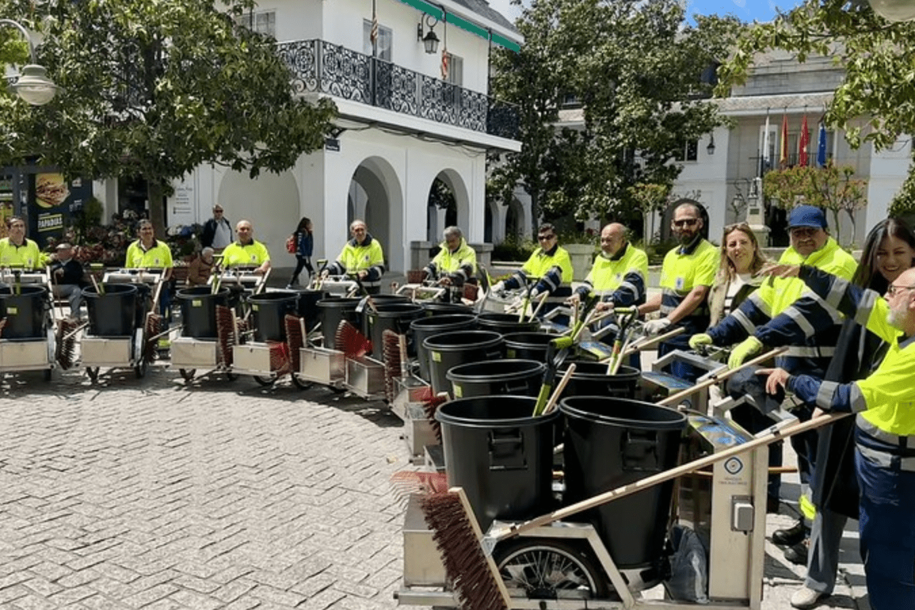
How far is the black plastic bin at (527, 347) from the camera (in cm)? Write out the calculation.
Edge pixels: (503, 341), (551, 346)
Physical span ≈ 28.8 cm
Span in pixels = √((551 − 503)² + (346 − 341)²) = 48 px
Focal length ≈ 860 px
Depth = focal length × physical span ÷ span in pixels = 860 × 28.8 ÷ 48 = 516.0 cm
